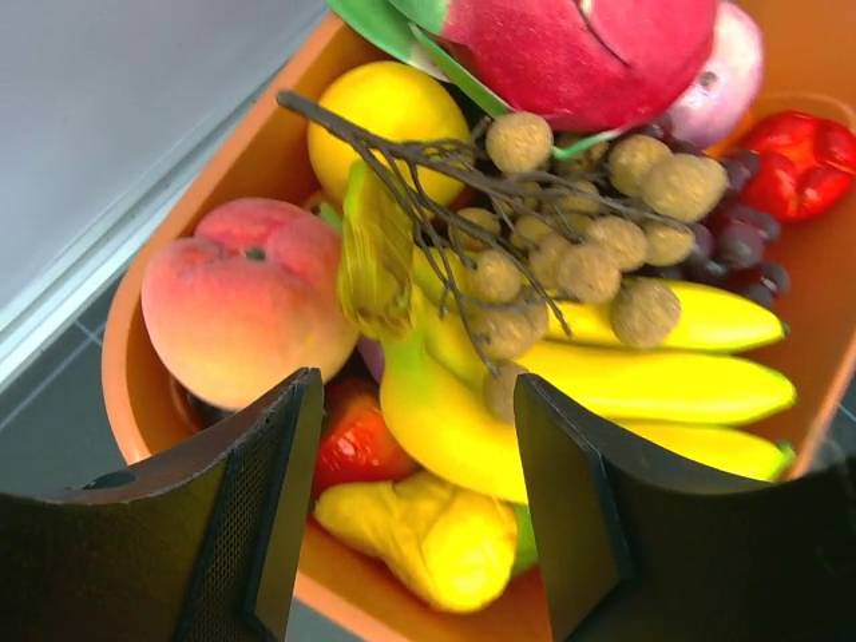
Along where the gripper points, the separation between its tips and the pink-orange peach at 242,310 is 1.3 in.
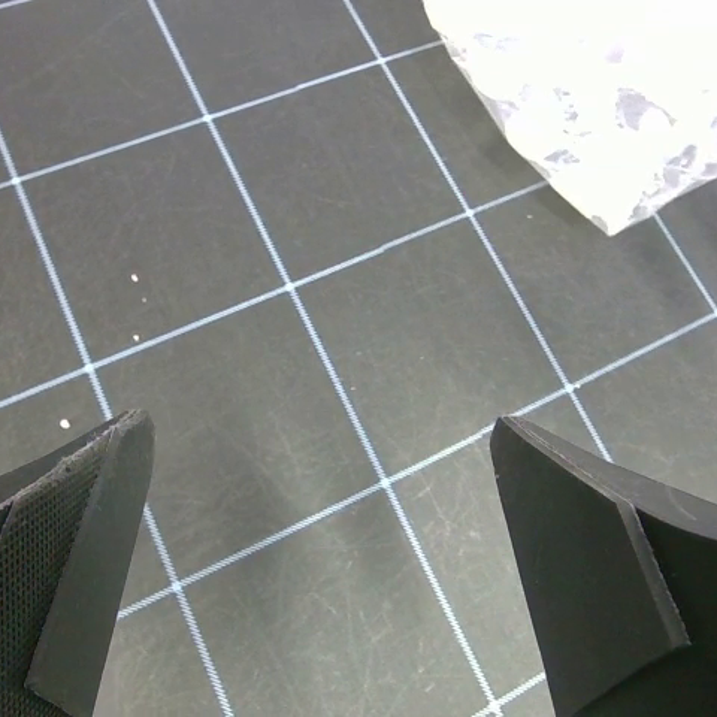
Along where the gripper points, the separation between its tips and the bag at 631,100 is 10.0 in.
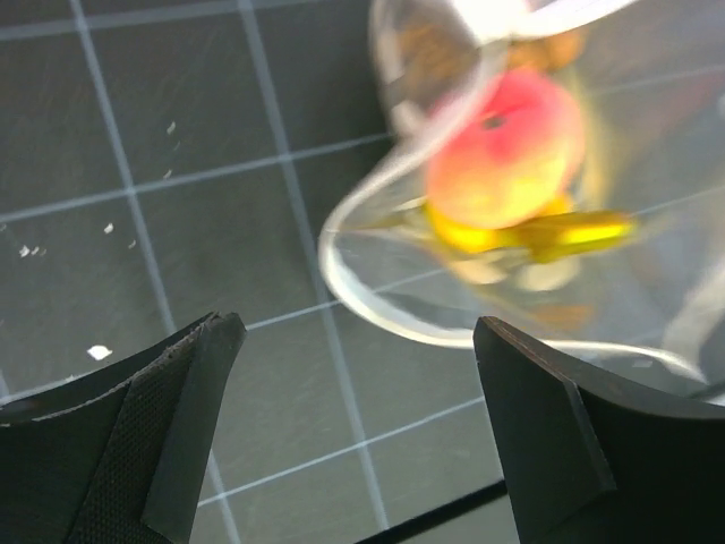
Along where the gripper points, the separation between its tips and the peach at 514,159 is 3.8 in.
